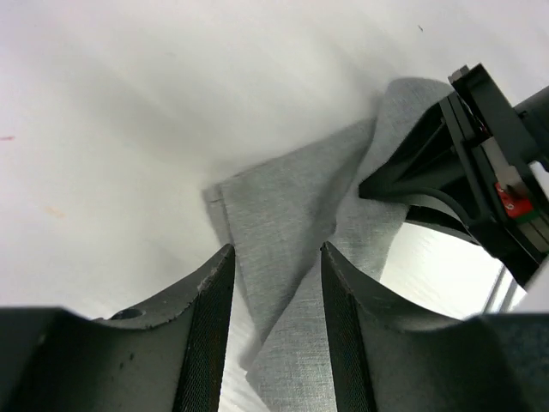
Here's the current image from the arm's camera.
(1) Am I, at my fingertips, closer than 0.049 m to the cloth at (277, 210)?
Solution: Nope.
